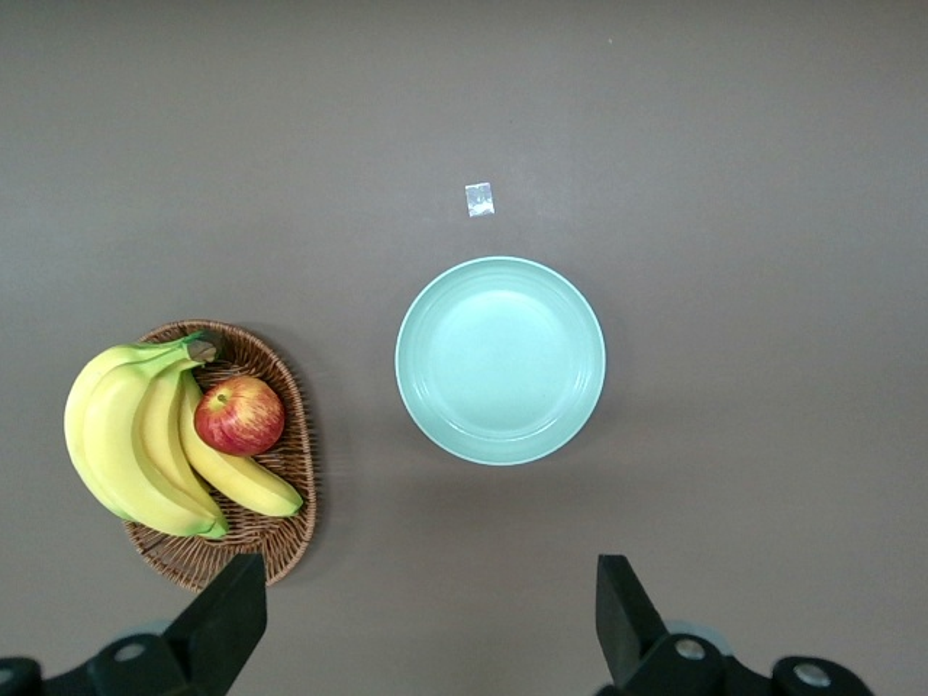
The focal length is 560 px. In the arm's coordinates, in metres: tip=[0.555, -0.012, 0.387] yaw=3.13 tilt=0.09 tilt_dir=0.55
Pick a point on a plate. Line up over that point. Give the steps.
Plate: at (500, 348)
Where the gripper would land: (487, 364)
Gap right in the image ≈ 0.013 m
Gap up in the image ≈ 0.015 m
Image right, in the arm's axes = (cos(yaw), sin(yaw)) = (cos(3.13), sin(3.13)) = (-1.000, 0.012)
Image up, in the arm's axes = (-sin(yaw), cos(yaw)) = (-0.012, -1.000)
Move = gap right * image right + gap up * image up = 0.013 * (-1.000, 0.012) + 0.015 * (-0.012, -1.000) = (-0.013, -0.015) m
Target = tip + move = (0.555, -0.012) + (-0.013, -0.015) = (0.542, -0.027) m
Length of the move = sqrt((-0.013)^2 + (-0.015)^2) = 0.01985 m
Lined up to begin with (within 0.02 m)? 0.01985 < 0.02, so yes
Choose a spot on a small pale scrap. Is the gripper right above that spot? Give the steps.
Small pale scrap: at (479, 192)
Where the gripper would land: (487, 364)
Gap right in the image ≈ -0.007 m
Gap up in the image ≈ 0.165 m
Image right, in the arm's axes = (cos(yaw), sin(yaw)) = (cos(3.13), sin(3.13)) = (-1.000, 0.012)
Image up, in the arm's axes = (-sin(yaw), cos(yaw)) = (-0.012, -1.000)
Move = gap right * image right + gap up * image up = -0.007 * (-1.000, 0.012) + 0.165 * (-0.012, -1.000) = (0.005, -0.165) m
Target = tip + move = (0.555, -0.012) + (0.005, -0.165) = (0.560, -0.177) m
Length of the move = sqrt(0.005^2 + (-0.165)^2) = 0.165 m
Lined up (within 0.02 m)? 0.165 >= 0.02, so no
